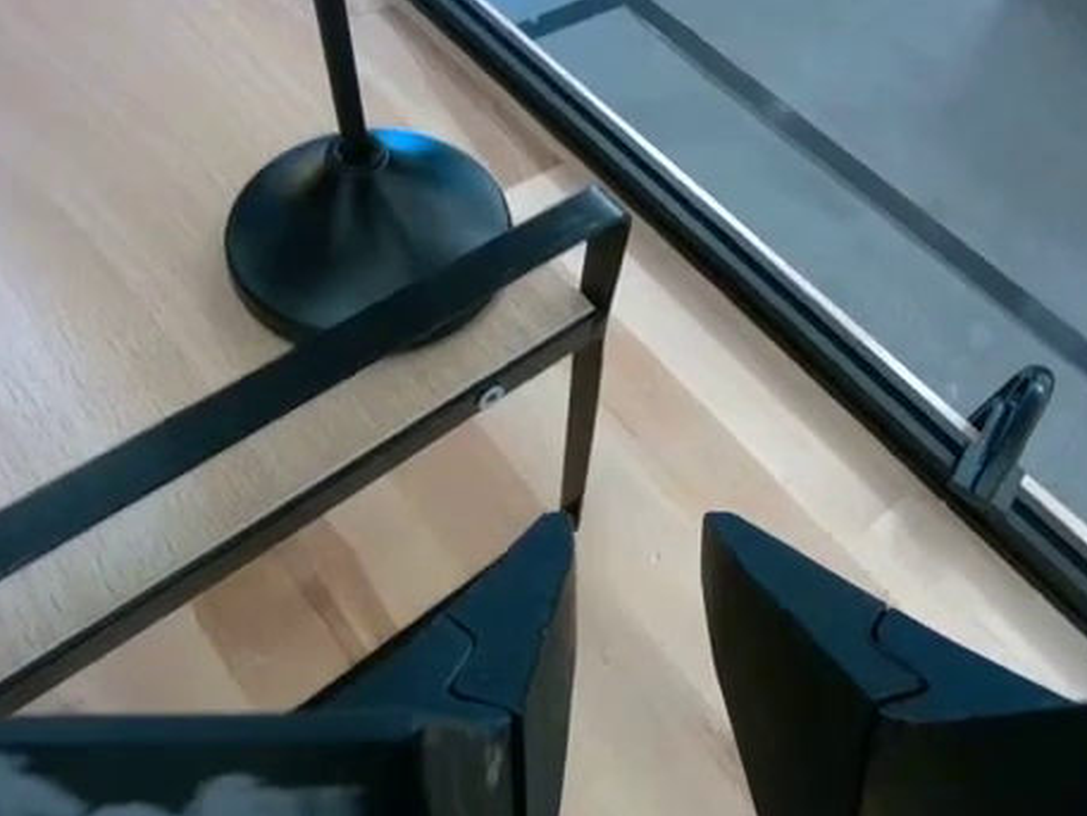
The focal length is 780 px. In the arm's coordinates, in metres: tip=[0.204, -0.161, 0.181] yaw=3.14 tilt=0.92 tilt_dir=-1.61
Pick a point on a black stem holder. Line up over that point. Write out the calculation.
Black stem holder: pixel (375, 201)
Spot straight below the gripper: (585, 770)
Gap right in the image ~ -0.056 m
Gap up in the image ~ 0.093 m
Image right, in the arm's axes = (cos(yaw), sin(yaw)) = (cos(3.14), sin(3.14)) = (-1.000, 0.002)
Image up, in the arm's axes = (-sin(yaw), cos(yaw)) = (-0.002, -1.000)
Move = gap right * image right + gap up * image up = -0.056 * (-1.000, 0.002) + 0.093 * (-0.002, -1.000) = (0.056, -0.093) m
New position = tip + move = (0.204, -0.161) + (0.056, -0.093) = (0.260, -0.254) m
Distance to move = sqrt(0.056**2 + (-0.093)**2) = 0.109 m
Lined up before moving (within 0.02 m)? 0.109 >= 0.02, so no
